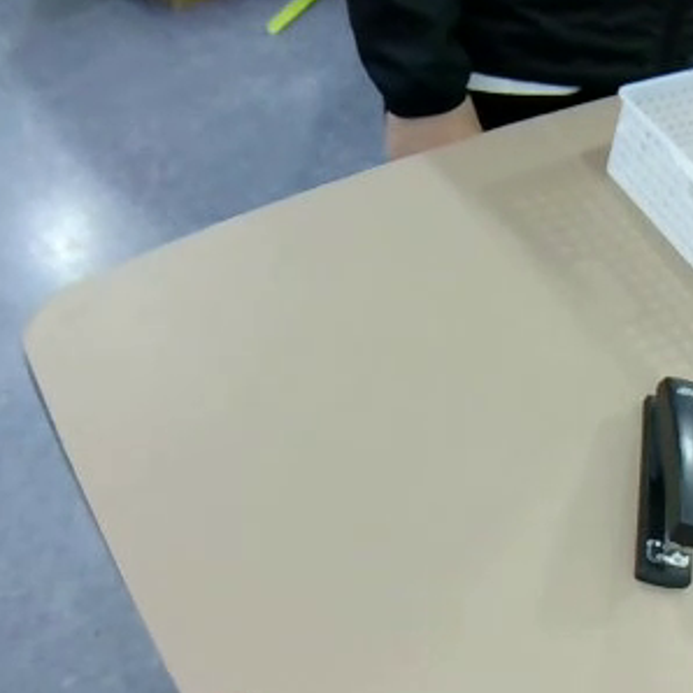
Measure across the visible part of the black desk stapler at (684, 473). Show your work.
Actual size: about 11.7 cm
Opposite edges: (679, 587), (689, 383)
Size in the image = sqrt((689 - 679)^2 + (587 - 383)^2) = 204 px
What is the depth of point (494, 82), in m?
0.724
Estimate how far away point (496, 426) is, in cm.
48.9
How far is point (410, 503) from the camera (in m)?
0.461
